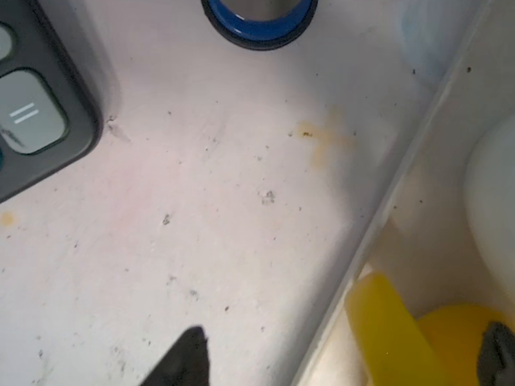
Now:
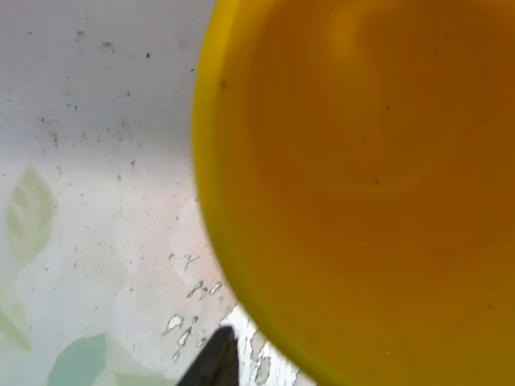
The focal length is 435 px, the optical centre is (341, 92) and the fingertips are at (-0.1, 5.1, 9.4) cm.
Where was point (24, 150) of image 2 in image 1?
[91, 373]
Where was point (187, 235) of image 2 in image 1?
out of view
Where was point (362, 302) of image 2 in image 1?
out of view
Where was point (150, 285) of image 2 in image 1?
out of view
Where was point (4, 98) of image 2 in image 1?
[86, 323]
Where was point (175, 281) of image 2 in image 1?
out of view
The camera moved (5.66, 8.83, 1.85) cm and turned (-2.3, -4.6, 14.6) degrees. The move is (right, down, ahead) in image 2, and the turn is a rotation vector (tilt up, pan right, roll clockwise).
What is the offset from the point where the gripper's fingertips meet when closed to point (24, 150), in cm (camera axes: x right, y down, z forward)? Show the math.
In image 1: (91, 373)
Lens distortion: small
With the camera's turn undone = (91, 373) rotated by (2.3, 4.6, -14.6) degrees = (212, 386)
Parallax in y = 386 − 150 = 236 px
Pixels from centre = 386 − 92 = 294 px
Depth = (focal length × move down − pixels from centre × move ahead) / parallax = (435 × 8.83 − 294 × 1.85) / 236 = (3841.05 − 543.9) / 236 = 3297.15 / 236 = 14.0 cm
Right of the camera ≈ -10.2 cm
Down from the camera ≈ 1.7 cm
Offset = (right, down, depth) − fingertips = (-10.2, 1.7, 14.0) − (-0.1, 5.1, 9.4) = (-10.1, -3.4, 4.6) cm
Is that point where the fingertips would close? no
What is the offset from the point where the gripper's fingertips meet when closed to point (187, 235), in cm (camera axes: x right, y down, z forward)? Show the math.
In image 1: out of view, so can't triangulate
Estimated depth ≈ 15.7 cm
Right of the camera ≈ -5.5 cm
Down from the camera ≈ 4.8 cm
Offset = (right, down, depth) − fingertips = (-5.5, 4.8, 15.7) − (-0.1, 5.1, 9.4) = (-5.4, -0.3, 6.3) cm
Is that point where the fingertips would close? no
